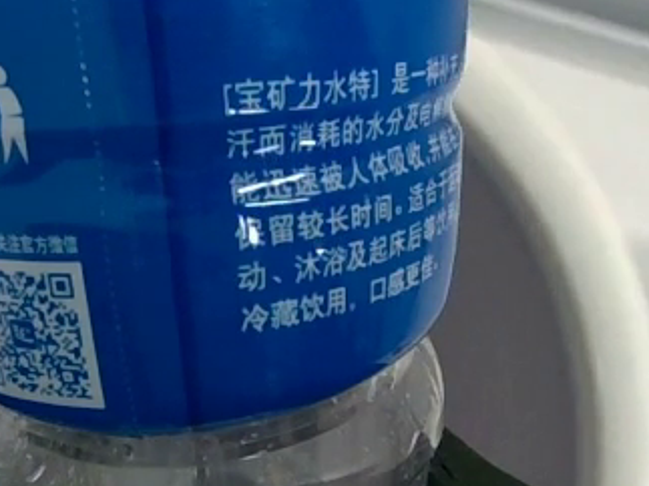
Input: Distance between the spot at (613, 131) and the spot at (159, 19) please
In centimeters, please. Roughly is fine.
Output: About 50 cm, straight-line.
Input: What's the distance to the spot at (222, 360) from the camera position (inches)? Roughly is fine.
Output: It's 3 in away.
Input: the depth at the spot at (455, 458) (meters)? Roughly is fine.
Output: Roughly 0.11 m.
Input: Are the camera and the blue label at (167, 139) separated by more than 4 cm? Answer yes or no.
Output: Yes.
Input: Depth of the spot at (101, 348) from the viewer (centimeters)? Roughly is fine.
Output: Roughly 8 cm.
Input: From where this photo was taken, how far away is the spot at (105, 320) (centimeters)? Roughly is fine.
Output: Around 7 cm.
